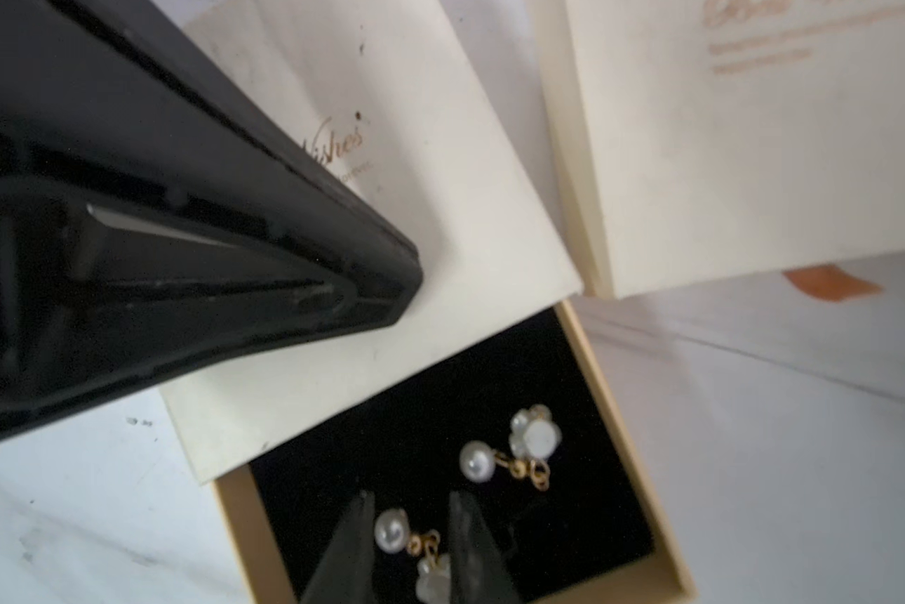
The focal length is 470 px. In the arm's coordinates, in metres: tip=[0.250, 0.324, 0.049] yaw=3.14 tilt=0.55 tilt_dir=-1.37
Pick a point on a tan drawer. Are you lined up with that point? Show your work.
Tan drawer: pixel (645, 484)
Going straight down, the gripper lands at: (419, 501)
Gap right in the picture ~ 0.048 m
Gap up in the picture ~ 0.009 m
Picture right, in the arm's axes = (cos(yaw), sin(yaw)) = (cos(3.14), sin(3.14)) = (-1.000, 0.002)
Picture up, in the arm's axes = (-sin(yaw), cos(yaw)) = (-0.002, -1.000)
Move = gap right * picture right + gap up * picture up = 0.048 * (-1.000, 0.002) + 0.009 * (-0.002, -1.000) = (-0.048, -0.009) m
Goal = tip + move = (0.250, 0.324) + (-0.048, -0.009) = (0.202, 0.315) m
Distance to move = sqrt((-0.048)**2 + (-0.009)**2) = 0.049 m
Lined up (within 0.02 m)? 0.049 >= 0.02, so no
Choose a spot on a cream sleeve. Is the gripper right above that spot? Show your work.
Cream sleeve: pixel (390, 147)
Going straight down, the gripper lands at: (419, 501)
Gap right in the picture ~ -0.005 m
Gap up in the picture ~ 0.074 m
Picture right, in the arm's axes = (cos(yaw), sin(yaw)) = (cos(3.14), sin(3.14)) = (-1.000, 0.002)
Picture up, in the arm's axes = (-sin(yaw), cos(yaw)) = (-0.002, -1.000)
Move = gap right * picture right + gap up * picture up = -0.005 * (-1.000, 0.002) + 0.074 * (-0.002, -1.000) = (0.005, -0.074) m
Goal = tip + move = (0.250, 0.324) + (0.005, -0.074) = (0.255, 0.250) m
Distance to move = sqrt(0.005**2 + (-0.074)**2) = 0.074 m
Lined up (within 0.02 m)? 0.074 >= 0.02, so no
